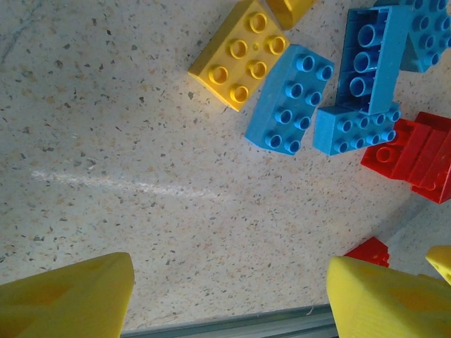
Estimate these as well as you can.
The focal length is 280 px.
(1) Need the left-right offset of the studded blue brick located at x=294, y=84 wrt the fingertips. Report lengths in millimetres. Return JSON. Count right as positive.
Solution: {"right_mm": 37}
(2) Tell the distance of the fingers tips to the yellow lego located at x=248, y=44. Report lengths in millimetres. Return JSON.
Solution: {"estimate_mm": 111}
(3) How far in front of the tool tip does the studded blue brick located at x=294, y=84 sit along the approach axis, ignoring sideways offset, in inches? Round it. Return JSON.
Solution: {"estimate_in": 4}
